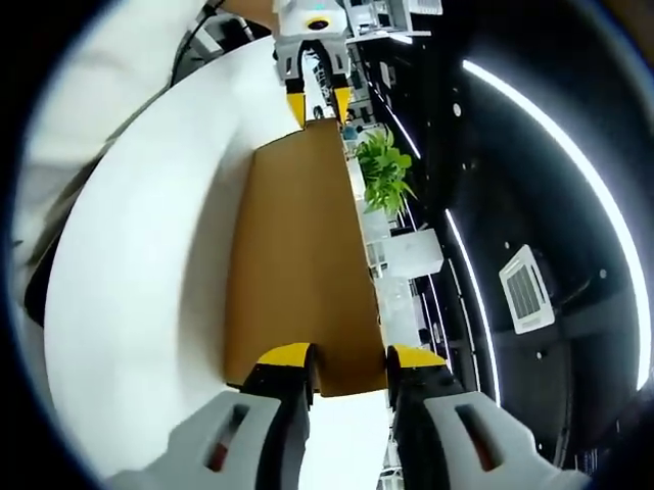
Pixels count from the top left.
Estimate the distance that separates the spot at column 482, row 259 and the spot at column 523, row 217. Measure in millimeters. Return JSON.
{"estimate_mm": 1382}
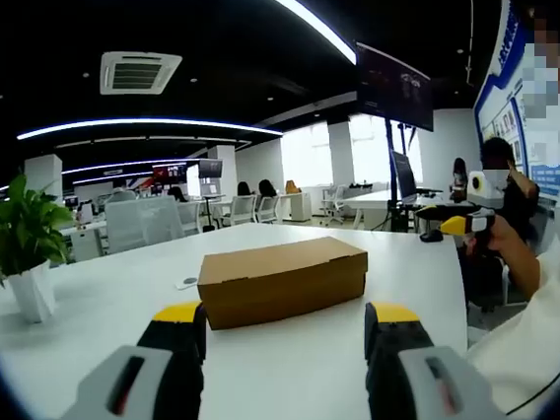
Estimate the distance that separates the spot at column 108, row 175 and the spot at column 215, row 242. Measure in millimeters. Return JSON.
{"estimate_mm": 6026}
